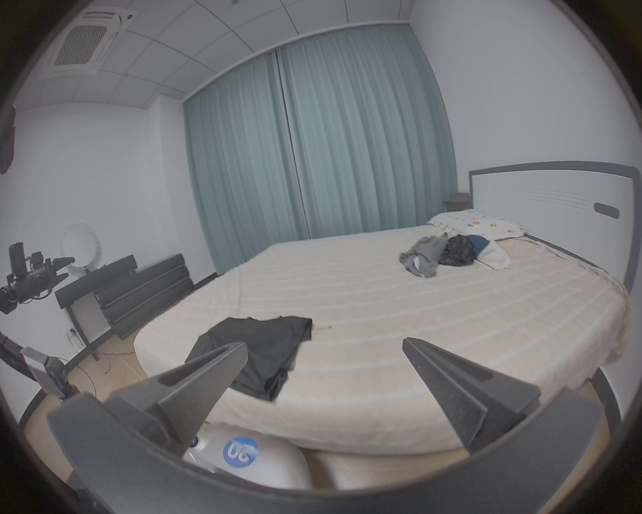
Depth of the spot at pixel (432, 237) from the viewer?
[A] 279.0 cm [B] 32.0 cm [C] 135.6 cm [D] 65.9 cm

[D]

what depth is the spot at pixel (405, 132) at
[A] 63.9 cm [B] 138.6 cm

[B]

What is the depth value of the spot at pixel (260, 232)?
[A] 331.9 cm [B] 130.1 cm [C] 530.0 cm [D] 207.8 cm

[D]

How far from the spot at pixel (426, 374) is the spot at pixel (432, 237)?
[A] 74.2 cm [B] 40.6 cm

[A]

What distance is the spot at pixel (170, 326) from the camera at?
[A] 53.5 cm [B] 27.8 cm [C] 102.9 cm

[A]

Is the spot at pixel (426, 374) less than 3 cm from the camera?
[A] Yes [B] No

[B]

